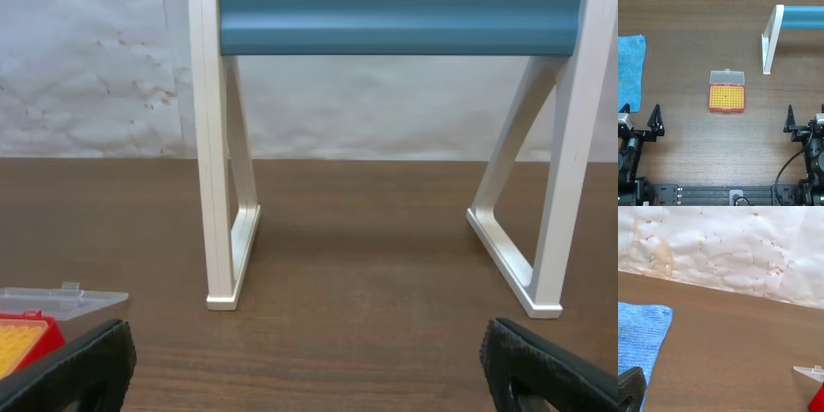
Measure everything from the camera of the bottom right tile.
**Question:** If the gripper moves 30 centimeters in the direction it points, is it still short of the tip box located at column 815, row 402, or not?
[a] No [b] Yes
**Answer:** [a] No

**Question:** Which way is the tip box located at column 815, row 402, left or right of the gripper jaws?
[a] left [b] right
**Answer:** [b] right

